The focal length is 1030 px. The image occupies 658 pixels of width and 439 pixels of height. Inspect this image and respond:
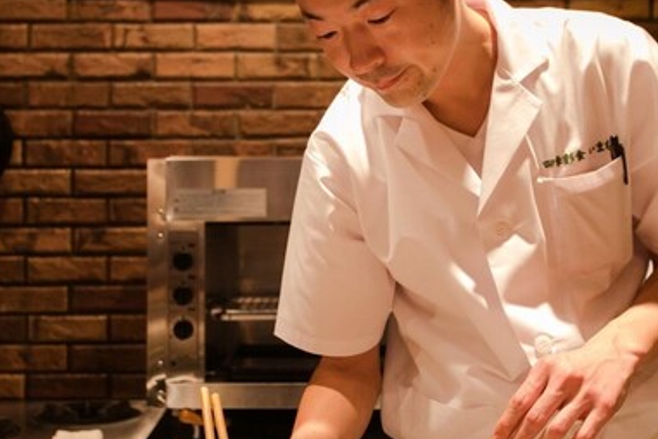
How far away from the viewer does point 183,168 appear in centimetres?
266

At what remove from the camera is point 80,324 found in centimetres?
311

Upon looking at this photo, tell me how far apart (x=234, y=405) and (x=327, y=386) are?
36.2 inches

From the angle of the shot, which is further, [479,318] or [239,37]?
[239,37]

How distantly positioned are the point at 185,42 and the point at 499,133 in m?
1.70

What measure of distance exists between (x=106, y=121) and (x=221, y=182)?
629mm

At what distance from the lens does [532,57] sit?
1.63m

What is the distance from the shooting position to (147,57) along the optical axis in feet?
10.2

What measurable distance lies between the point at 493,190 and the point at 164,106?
5.64ft

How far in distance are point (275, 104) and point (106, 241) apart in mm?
658

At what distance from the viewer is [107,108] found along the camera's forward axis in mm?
3107

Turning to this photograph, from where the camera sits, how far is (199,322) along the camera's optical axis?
8.75ft

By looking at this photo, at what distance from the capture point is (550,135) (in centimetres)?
163

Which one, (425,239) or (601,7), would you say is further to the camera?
(601,7)

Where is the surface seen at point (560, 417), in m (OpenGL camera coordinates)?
(0.28, -0.24, -1.26)

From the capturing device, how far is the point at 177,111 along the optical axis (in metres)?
3.11

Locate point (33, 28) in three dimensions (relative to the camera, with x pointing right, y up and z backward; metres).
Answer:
(-0.90, 0.58, -3.10)

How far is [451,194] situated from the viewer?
5.37 feet

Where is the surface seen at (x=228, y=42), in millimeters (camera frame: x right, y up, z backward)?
(-302, 535, -3101)

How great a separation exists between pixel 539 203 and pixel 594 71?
220 millimetres
